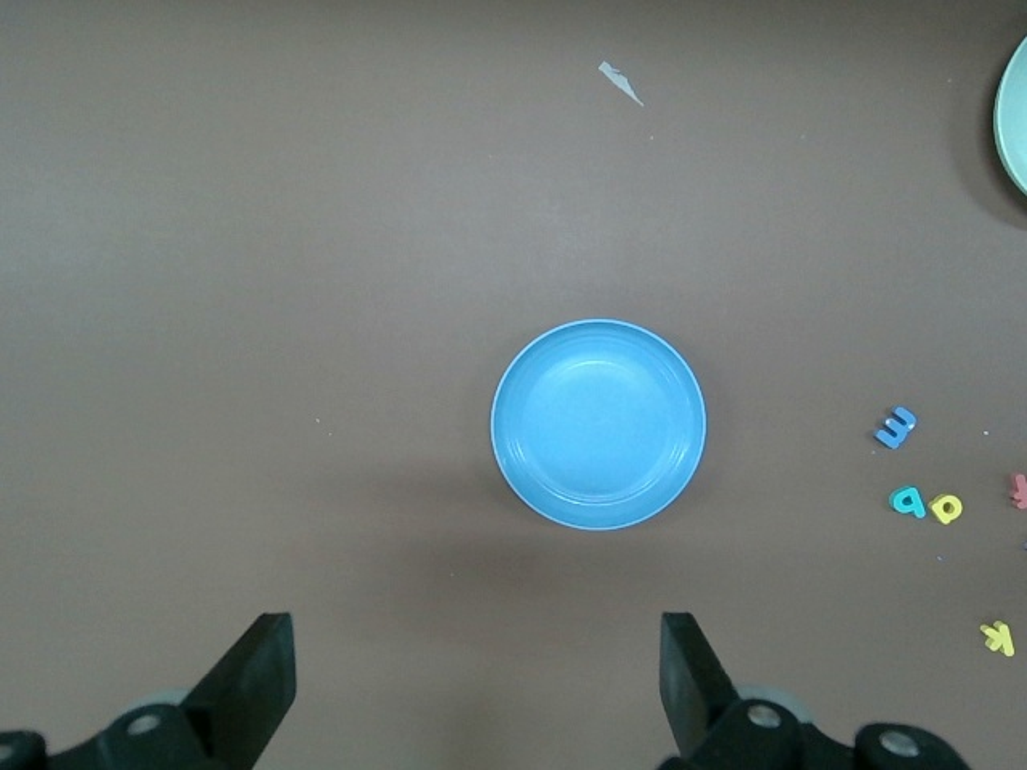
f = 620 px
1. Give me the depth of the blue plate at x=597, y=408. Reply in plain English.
Maybe 59.0 cm.
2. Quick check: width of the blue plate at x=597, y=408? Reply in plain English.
19.6 cm, roughly.
